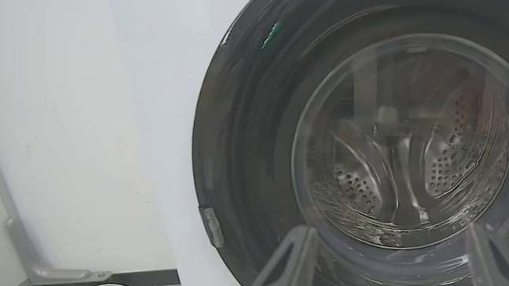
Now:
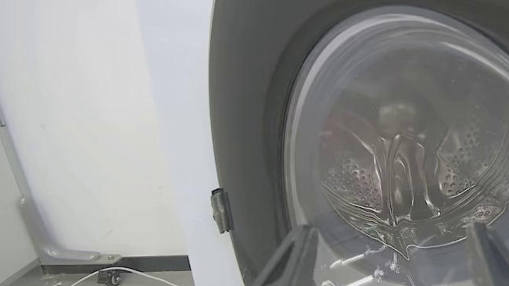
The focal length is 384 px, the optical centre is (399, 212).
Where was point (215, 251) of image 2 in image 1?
[205, 263]
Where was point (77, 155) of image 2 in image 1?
[64, 174]
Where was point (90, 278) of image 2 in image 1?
out of view
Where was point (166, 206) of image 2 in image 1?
[155, 221]
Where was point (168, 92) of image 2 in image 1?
[151, 111]
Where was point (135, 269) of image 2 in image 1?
[126, 285]
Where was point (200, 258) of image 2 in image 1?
[189, 271]
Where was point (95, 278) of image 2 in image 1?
out of view
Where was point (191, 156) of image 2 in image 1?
[176, 172]
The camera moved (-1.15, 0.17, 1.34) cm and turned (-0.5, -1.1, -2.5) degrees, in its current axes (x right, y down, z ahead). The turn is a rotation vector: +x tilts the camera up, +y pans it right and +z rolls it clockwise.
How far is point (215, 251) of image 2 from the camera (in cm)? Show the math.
In image 1: (205, 263)
Lens distortion: small
Corrected for the turn = (205, 263) rotated by (0.5, 1.1, 2.5) degrees = (212, 251)
Shift in x = 212 - 215 = -3 px, too small to triangulate
Depth by eye ≈ 46.1 cm
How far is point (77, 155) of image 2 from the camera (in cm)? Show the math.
In image 1: (64, 174)
Lens distortion: too large to triangulate
Depth by eye ≈ 95.8 cm
